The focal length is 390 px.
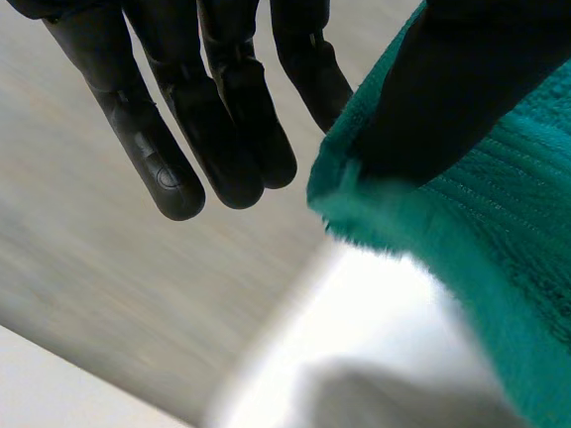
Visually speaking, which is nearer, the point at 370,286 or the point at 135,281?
the point at 370,286

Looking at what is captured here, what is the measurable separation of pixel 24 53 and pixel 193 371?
483 millimetres

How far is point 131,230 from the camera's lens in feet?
1.750

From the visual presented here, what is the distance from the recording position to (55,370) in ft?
1.641

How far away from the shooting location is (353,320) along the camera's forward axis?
42.1 centimetres

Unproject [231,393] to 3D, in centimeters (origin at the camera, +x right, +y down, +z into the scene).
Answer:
(-7.8, 26.0, 56.0)

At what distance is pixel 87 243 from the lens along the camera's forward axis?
52.2cm

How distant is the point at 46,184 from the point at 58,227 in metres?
0.058

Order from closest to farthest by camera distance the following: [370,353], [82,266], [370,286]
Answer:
[370,353]
[370,286]
[82,266]

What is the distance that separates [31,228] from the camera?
1.652ft

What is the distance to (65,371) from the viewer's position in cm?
50.9

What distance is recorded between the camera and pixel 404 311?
1.185 feet

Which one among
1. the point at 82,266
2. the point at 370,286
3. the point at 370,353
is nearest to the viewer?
the point at 370,353

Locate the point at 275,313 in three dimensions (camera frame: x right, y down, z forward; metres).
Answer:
(-0.016, 0.153, 0.597)

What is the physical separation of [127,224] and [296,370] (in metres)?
0.295

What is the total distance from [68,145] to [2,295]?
0.217 m

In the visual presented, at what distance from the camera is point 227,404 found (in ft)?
1.806

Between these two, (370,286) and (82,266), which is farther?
(82,266)

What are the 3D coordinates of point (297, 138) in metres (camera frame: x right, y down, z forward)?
(0.018, -0.112, 0.573)

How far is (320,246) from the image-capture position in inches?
23.69

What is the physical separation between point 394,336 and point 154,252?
346 mm

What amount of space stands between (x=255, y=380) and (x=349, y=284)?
189mm
